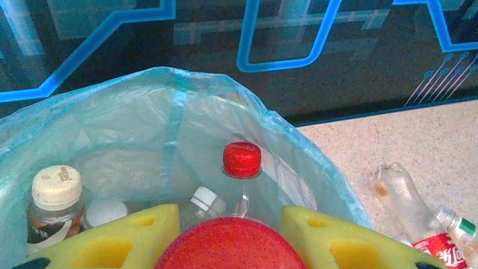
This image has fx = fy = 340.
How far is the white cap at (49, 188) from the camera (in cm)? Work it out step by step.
True size ≈ 3.3 cm
Endpoints: (32, 188), (81, 188)
Size in pixels = 81 − 32 = 49 px
Depth = focal length × true size / size in pixels = 340 × 3.3 / 49 = 22.9 cm
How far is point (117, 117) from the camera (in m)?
0.249
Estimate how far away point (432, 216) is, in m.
0.472
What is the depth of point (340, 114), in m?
0.660
